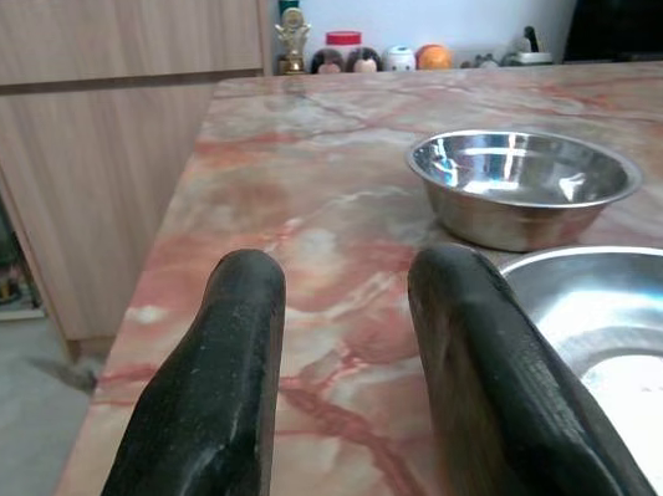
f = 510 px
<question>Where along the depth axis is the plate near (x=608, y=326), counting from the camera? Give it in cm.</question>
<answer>about 24.9 centimetres</answer>
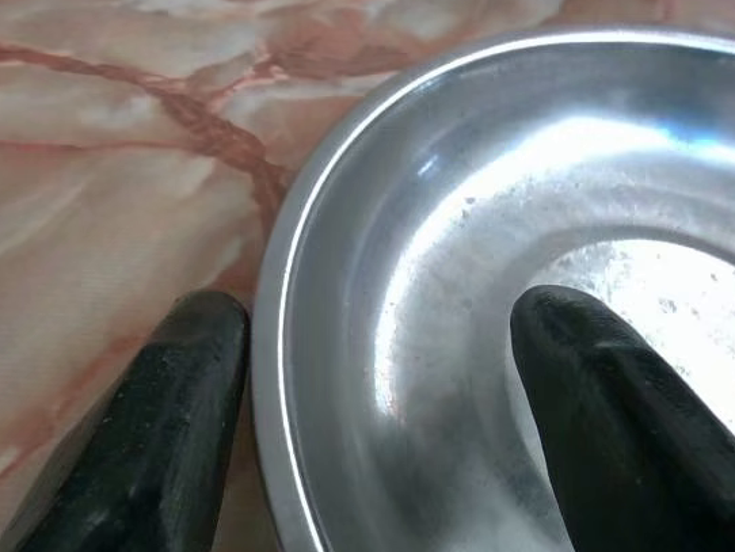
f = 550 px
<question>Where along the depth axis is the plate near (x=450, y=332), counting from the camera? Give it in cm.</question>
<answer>about 12.7 centimetres</answer>
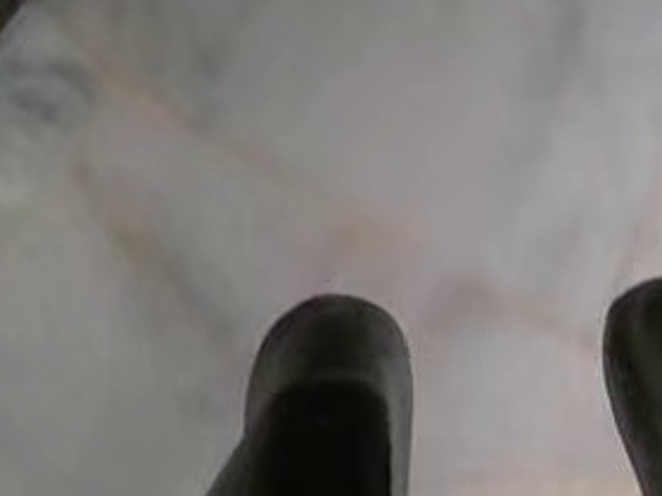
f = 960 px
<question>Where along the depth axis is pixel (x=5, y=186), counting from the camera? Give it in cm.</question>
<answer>about 73.8 centimetres</answer>
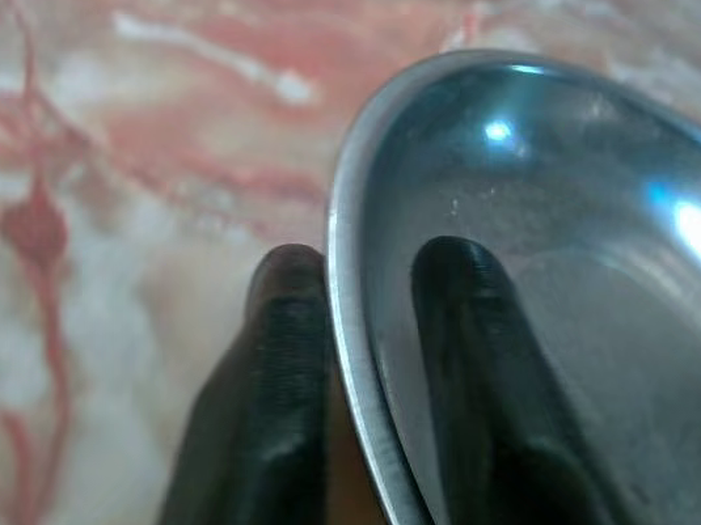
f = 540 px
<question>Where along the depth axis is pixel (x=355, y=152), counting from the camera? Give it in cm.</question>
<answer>about 10.7 centimetres</answer>
